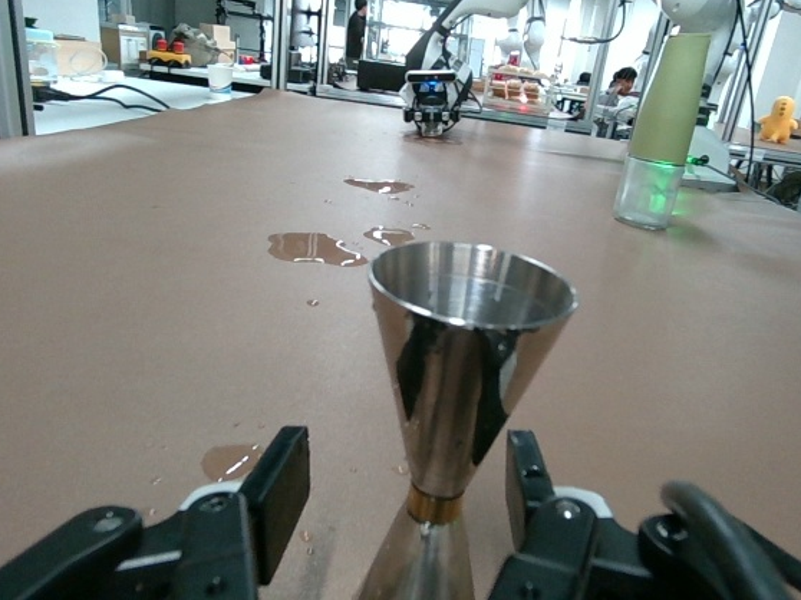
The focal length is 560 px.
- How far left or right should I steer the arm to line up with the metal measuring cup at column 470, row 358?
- My estimate is 1.6 centimetres right.
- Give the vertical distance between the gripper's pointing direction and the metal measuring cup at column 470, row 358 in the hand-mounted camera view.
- Estimate: 4.7 centimetres up.
